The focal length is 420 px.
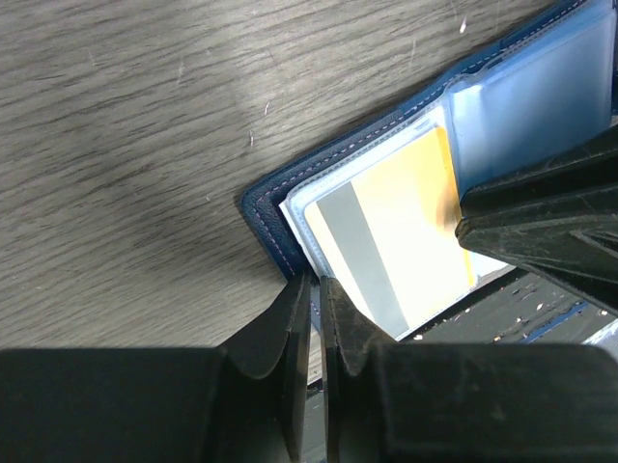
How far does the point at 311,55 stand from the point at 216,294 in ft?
0.265

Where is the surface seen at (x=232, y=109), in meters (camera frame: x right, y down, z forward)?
(-0.021, -0.033, 0.113)

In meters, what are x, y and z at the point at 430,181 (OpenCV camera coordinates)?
(0.043, -0.017, 0.145)

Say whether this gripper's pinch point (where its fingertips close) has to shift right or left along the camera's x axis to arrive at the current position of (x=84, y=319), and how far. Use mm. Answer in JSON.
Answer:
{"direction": "left", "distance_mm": 67}

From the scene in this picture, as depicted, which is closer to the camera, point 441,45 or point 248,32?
point 248,32

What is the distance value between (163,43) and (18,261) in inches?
2.62

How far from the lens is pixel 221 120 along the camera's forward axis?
11.3cm

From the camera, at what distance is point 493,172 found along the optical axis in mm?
156

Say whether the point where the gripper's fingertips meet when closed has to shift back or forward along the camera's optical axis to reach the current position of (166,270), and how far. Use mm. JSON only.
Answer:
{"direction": "back", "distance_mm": 21}

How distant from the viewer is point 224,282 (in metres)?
0.139

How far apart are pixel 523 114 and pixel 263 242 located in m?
0.104

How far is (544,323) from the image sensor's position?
0.857 feet

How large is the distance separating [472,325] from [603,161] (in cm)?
11.9

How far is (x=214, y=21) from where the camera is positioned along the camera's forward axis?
10.1 centimetres

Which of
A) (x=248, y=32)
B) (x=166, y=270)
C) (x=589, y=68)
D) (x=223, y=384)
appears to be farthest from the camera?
(x=589, y=68)

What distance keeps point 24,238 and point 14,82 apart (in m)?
0.038

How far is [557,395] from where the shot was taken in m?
0.031

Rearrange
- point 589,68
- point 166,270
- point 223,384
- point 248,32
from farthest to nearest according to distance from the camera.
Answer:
1. point 589,68
2. point 166,270
3. point 248,32
4. point 223,384

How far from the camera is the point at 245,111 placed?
11.5 centimetres

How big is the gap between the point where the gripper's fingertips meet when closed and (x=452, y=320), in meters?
0.100

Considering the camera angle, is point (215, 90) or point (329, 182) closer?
point (215, 90)

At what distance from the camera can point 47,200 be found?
0.105 m

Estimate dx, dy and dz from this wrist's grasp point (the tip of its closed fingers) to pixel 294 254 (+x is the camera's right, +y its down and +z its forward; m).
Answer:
(-0.006, -0.011, -0.008)

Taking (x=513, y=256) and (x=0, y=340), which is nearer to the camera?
(x=0, y=340)

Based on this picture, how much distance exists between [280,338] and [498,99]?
0.112 m

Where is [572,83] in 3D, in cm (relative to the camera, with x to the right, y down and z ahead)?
(9.7, -5.5, 15.0)

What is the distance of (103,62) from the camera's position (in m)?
0.096
